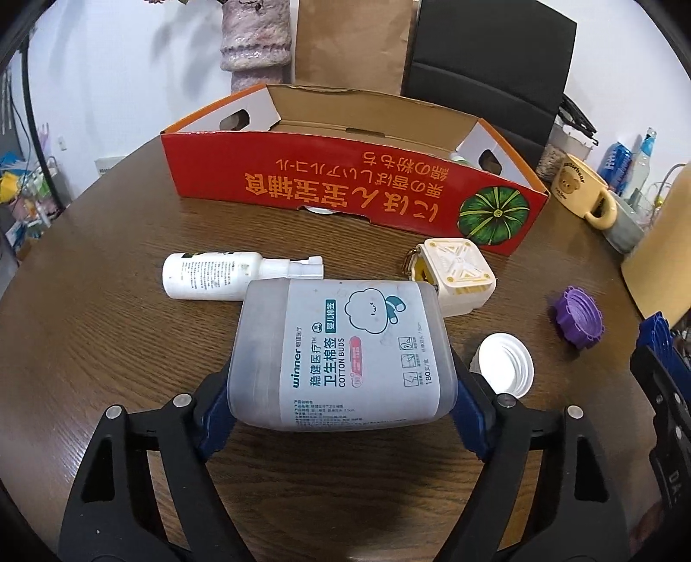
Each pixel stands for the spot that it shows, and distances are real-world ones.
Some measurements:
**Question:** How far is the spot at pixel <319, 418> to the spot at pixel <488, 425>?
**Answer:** 2.1 in.

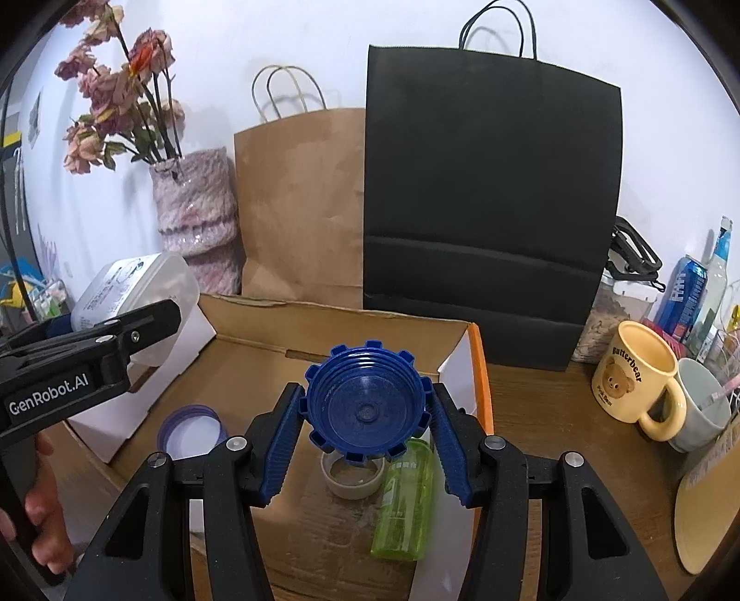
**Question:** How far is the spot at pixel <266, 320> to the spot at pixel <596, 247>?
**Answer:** 13.8 in.

